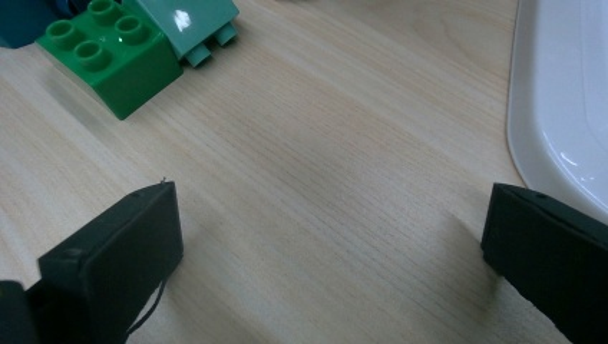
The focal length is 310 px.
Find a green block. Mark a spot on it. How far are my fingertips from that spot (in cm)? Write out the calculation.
Where the fingertips would meet: at (328, 190), depth: about 11.2 cm
Green block: at (108, 46), depth: about 10.9 cm
Ahead = object depth - fingertip depth = 10.9 - 11.2 = -0.3 cm
Right of the fingertips: about -7.8 cm
Down from the fingertips: about -5.1 cm
Straight-line distance = sqrt(ahead^2 + right^2 + down^2) = sqrt((-0.3)^2 + (-7.8)^2 + (-5.1)^2) = 9.3 cm
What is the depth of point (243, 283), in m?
0.092
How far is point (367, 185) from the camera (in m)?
0.107
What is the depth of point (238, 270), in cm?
9.4
